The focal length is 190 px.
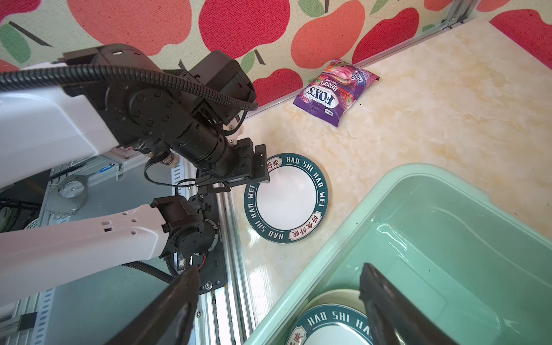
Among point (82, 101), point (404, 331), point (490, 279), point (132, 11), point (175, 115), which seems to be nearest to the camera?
point (404, 331)

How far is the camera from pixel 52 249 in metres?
0.183

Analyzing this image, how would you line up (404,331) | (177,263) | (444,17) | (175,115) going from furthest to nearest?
(444,17) > (177,263) > (175,115) > (404,331)

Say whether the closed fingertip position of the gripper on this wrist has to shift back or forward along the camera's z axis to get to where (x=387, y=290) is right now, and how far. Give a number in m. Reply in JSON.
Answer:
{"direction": "back", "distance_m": 0.017}

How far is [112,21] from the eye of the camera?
33.3cm

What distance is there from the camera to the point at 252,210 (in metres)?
0.422

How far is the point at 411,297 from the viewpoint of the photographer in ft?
1.017

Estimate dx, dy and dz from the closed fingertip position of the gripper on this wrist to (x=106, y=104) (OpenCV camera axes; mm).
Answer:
(-133, -95, 54)

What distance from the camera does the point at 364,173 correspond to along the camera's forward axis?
40.3 centimetres

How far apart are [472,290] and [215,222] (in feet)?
1.487

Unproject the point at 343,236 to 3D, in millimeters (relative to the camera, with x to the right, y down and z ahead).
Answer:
(66, 64, 192)

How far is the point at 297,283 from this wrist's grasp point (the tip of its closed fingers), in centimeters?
11.0

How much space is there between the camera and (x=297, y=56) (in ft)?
1.609

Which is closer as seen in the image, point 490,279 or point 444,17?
point 490,279

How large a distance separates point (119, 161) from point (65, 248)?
1.645 ft

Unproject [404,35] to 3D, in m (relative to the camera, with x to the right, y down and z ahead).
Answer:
(0.352, -0.336, 0.529)

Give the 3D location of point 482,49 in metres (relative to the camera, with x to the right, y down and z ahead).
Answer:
(0.478, -0.253, 0.446)

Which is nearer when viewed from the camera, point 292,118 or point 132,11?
point 132,11

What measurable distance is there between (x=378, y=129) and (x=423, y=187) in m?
0.254

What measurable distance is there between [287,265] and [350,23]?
0.525m

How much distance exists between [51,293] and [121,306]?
0.724 ft

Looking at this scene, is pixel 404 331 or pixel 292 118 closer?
pixel 404 331

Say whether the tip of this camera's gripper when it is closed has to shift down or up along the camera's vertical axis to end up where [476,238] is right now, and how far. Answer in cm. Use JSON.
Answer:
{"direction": "down", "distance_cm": 2.2}

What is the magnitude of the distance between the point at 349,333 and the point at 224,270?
23.9 cm

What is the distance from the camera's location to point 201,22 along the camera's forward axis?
371mm

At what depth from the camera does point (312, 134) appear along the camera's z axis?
1.536 feet

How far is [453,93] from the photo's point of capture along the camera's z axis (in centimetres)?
42.3
